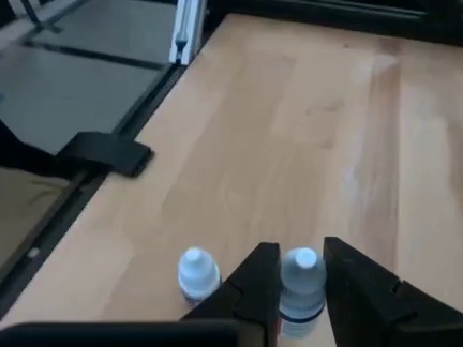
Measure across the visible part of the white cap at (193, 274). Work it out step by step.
Physical span: about 1.8 cm
Endpoints: (179, 284), (215, 262)
Span in pixels = sqrt((215 - 179)^2 + (284 - 262)^2) = 42 px
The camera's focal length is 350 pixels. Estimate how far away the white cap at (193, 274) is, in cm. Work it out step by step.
Distance from the camera = focal length * physical span / span in pixels = 350 * 1.8 / 42 = 15.0 cm
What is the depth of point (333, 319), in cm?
9.1
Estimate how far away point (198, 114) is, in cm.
26.7
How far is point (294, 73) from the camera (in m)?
0.306
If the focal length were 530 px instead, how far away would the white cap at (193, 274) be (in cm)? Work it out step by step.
Distance from the camera = focal length * physical span / span in pixels = 530 * 1.8 / 42 = 22.7 cm
